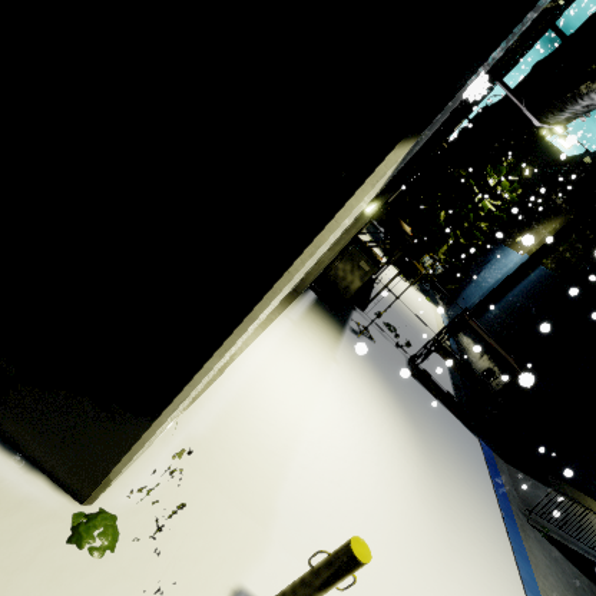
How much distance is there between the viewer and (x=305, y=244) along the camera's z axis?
2.54 m

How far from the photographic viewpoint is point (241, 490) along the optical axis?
4.74 m

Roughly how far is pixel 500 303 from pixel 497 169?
8529 millimetres

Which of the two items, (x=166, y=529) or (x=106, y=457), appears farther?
(x=166, y=529)

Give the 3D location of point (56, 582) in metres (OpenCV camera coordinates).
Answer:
(-1.54, 1.83, 2.82)

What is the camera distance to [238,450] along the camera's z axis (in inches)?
205

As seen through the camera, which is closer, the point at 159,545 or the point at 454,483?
the point at 159,545

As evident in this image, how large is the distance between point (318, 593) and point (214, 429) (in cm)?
238

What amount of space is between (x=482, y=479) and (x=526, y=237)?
6161mm

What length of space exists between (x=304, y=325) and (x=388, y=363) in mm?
3346

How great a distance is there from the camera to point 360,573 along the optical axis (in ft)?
16.3

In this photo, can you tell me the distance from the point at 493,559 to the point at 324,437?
156 inches

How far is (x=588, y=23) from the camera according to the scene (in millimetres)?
5367

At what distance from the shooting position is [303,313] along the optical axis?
10.2 m

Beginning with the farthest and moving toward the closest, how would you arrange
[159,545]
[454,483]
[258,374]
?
1. [454,483]
2. [258,374]
3. [159,545]

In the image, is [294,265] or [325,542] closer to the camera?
[294,265]

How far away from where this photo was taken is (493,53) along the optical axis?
2.23m

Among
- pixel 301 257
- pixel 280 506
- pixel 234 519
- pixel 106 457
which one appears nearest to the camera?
pixel 301 257

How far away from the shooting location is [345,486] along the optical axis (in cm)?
615

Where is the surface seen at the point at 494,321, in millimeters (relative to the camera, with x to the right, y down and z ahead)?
(8578, 1112, 19604)

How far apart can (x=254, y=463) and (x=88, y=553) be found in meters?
2.34

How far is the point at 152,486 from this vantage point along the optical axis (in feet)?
12.7

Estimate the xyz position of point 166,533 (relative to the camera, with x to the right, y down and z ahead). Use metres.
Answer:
(-1.07, 1.93, 3.60)
